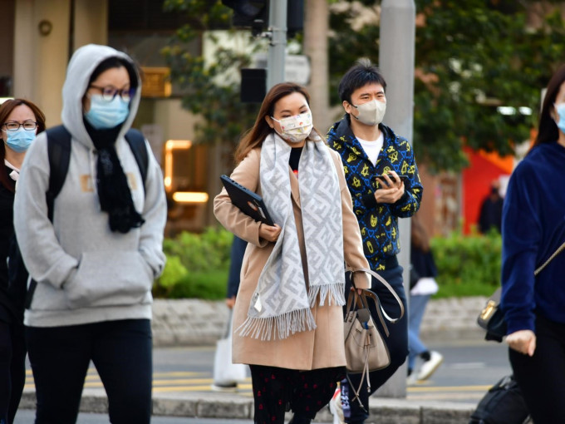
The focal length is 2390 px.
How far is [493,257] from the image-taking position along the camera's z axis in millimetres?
36031

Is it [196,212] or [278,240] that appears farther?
[196,212]

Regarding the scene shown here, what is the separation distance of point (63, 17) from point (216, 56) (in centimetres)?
552

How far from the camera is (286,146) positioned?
1105 cm

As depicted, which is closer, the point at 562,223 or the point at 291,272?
the point at 562,223

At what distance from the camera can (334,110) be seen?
1560 inches

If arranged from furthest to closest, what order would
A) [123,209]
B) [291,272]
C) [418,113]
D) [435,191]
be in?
[435,191] > [418,113] > [291,272] > [123,209]

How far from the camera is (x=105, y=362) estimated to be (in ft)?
28.6

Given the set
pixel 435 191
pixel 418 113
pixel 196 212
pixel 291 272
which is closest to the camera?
pixel 291 272

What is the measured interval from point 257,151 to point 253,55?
78.6ft

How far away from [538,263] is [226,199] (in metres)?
2.68

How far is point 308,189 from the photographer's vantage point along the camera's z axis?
35.4 ft

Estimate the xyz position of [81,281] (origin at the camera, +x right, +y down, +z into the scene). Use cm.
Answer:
(-71, 24, 842)

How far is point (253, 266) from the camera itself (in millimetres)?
10836

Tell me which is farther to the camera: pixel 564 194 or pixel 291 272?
pixel 291 272

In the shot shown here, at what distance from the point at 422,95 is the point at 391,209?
71.8 ft

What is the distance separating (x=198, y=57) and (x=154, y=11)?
4.17 m

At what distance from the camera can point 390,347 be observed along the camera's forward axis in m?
12.3

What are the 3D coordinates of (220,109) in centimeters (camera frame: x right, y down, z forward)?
(-92, -152, 3541)

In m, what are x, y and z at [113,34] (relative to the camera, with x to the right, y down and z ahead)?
(-2.89, -3.03, 40.78)

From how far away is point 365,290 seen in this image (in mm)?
11477

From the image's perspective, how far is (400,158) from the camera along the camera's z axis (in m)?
12.5

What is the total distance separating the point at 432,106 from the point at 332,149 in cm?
2233
